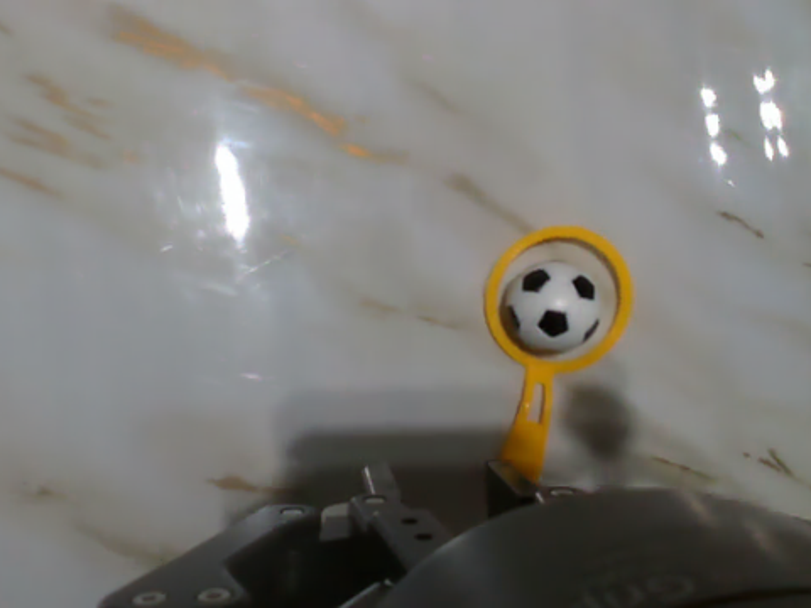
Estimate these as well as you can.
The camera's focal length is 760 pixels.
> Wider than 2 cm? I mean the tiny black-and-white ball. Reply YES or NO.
YES
